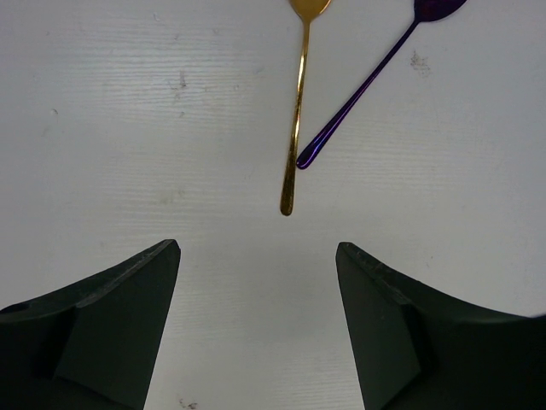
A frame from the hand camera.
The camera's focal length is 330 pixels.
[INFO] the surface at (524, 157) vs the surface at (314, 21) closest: the surface at (314, 21)
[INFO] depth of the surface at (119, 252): 0.266 m
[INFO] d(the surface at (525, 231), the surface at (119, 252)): 0.366 m
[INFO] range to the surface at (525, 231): 0.313 m
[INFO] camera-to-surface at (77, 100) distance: 0.243 m
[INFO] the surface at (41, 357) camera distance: 0.062 m
